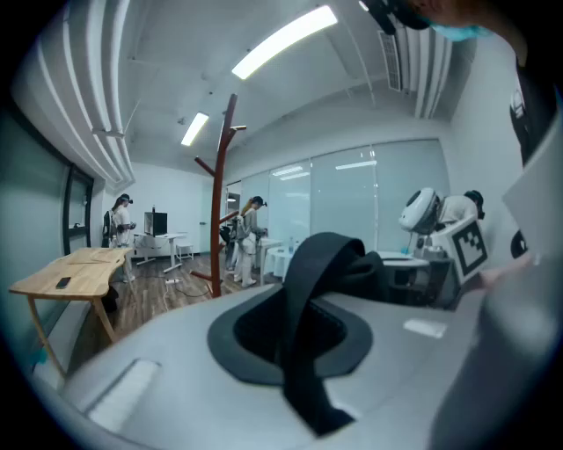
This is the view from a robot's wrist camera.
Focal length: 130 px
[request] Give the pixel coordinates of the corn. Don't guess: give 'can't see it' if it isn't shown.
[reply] can't see it
[request] So how far away from us is the spot at (x=176, y=161) in this picture?
[reply] 3.04 m
[request] Where along the depth axis is the tall brown coat rack at (x=216, y=220), counting from the camera? Don't guess: give 'can't see it' if it isn't shown.
[reply] 0.46 m
[request] Could you estimate how far the spot at (x=377, y=158) is from the camera?
[reply] 1.73 m
